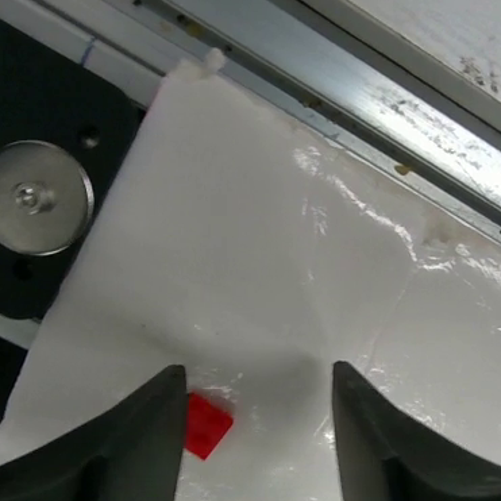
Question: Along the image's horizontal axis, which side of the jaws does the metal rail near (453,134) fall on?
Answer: right

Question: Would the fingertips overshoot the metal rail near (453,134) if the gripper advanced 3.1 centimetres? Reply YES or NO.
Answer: NO

